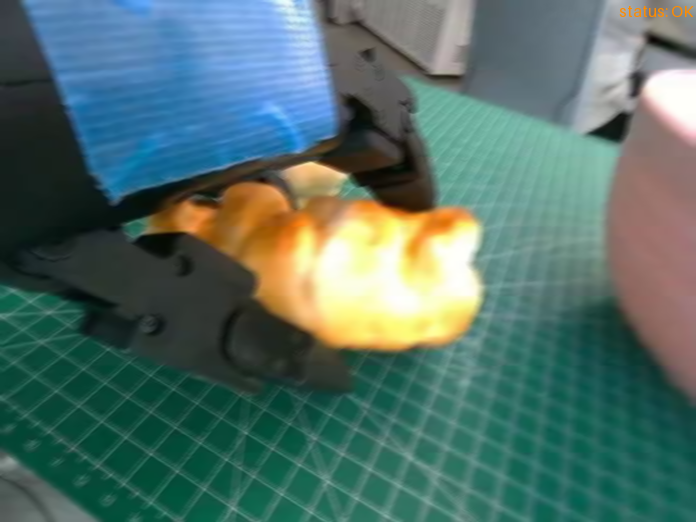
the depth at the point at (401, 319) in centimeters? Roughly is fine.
About 13cm.

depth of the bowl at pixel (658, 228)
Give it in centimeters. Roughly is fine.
About 14cm.

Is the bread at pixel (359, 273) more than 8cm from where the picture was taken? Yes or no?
Yes.

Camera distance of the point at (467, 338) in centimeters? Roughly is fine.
About 18cm.

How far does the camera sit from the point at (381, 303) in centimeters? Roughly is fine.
About 12cm.

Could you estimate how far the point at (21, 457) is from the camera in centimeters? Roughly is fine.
About 12cm.

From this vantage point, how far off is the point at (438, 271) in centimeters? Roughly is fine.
About 13cm.

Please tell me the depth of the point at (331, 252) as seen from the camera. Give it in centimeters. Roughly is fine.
About 12cm.

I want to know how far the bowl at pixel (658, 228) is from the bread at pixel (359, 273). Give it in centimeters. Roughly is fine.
About 10cm.

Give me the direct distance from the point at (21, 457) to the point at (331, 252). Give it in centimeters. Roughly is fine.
About 10cm.

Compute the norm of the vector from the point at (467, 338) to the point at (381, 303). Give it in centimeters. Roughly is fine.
About 7cm.

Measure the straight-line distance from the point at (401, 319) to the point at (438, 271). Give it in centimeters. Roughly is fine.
About 2cm.

